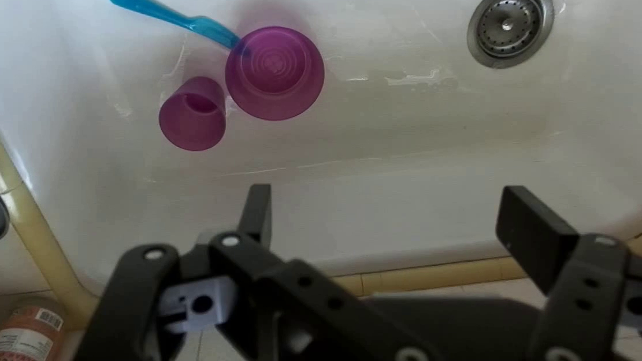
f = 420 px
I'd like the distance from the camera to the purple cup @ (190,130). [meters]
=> roughly 0.526 m
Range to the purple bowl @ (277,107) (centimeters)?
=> roughly 54.9 cm
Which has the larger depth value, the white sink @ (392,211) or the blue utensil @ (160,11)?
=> the white sink
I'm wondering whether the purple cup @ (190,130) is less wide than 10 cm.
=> yes
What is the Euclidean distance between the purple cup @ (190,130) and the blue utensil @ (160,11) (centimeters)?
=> roughly 14.4 cm
